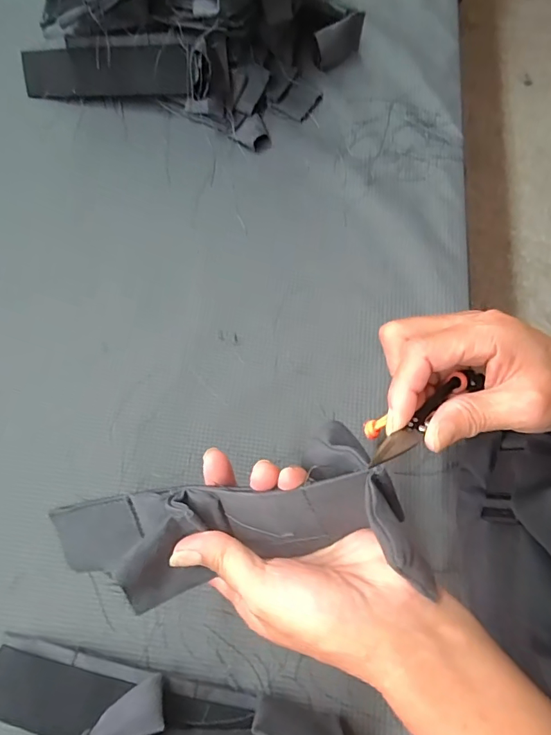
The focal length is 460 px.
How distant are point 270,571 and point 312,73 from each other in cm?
46.5

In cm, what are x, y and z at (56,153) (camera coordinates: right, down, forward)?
(-22.5, -21.9, 47.5)

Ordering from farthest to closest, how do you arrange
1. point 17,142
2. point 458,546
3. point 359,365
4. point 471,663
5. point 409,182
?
point 17,142 > point 409,182 > point 359,365 > point 458,546 > point 471,663

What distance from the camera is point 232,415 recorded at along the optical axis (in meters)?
0.35

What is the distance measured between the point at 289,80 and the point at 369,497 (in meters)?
0.43

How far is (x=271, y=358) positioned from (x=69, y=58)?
350 mm

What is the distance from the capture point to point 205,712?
0.923 feet

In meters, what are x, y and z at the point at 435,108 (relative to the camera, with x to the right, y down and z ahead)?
(0.155, -0.252, 0.449)

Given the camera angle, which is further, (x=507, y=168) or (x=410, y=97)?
(x=507, y=168)

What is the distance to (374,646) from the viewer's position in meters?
0.18

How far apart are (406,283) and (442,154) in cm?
14.4

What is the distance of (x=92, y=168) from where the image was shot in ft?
1.58

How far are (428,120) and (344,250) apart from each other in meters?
0.17

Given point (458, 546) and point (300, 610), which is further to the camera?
point (458, 546)

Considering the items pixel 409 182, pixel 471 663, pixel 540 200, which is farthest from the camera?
pixel 540 200

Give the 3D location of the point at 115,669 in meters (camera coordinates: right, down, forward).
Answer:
(-0.100, 0.189, 0.289)

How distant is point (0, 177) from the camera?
19.00 inches

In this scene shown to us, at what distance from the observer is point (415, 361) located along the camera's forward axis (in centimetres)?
21.8

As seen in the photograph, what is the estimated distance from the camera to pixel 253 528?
0.23 metres

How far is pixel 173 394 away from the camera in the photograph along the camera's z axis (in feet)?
1.17

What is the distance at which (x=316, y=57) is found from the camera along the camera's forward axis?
0.46 meters

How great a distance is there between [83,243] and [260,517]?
1.344ft

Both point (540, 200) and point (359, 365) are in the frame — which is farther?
point (540, 200)
